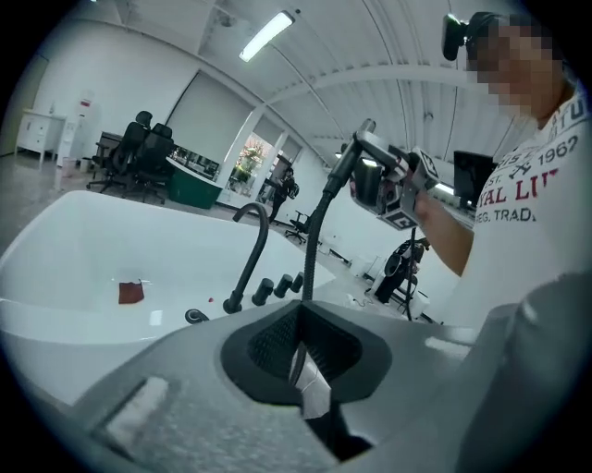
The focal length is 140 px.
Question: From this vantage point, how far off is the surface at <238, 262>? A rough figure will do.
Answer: 107 centimeters

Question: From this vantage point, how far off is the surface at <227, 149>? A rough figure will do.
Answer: 276 centimeters

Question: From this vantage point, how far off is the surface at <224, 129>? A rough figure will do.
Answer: 249 centimeters

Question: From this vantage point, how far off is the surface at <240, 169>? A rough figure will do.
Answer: 318 centimeters

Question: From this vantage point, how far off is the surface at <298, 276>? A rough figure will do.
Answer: 55 centimeters

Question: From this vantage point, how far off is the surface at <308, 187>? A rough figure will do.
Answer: 478 centimeters

